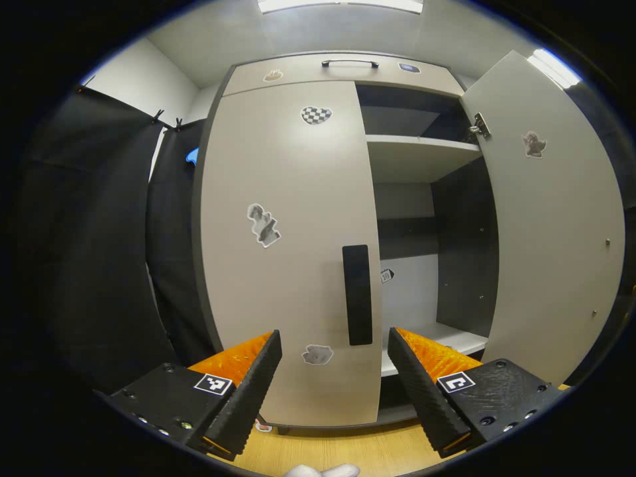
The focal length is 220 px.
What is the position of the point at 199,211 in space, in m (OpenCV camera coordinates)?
(-0.171, -0.044, 0.270)

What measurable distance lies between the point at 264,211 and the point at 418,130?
20.33 inches

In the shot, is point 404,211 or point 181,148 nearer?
point 404,211

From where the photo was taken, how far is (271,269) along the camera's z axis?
10.57 inches

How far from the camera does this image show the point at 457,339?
34.8cm

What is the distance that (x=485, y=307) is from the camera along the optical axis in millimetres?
308

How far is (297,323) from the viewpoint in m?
0.267

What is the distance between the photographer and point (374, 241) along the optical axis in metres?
0.263

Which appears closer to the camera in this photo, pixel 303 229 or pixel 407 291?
pixel 303 229

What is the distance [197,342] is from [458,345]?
0.964 meters

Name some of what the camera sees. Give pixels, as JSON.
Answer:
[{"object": "handle", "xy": [350, 63]}]

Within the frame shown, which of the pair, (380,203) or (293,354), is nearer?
(293,354)

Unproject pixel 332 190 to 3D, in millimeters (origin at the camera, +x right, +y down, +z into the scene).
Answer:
(18, -71, 269)

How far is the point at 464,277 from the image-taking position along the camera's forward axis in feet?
1.321

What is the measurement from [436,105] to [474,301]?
0.508 metres

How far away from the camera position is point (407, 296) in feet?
1.811

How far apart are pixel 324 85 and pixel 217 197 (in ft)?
0.916

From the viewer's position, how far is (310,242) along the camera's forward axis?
0.878 ft
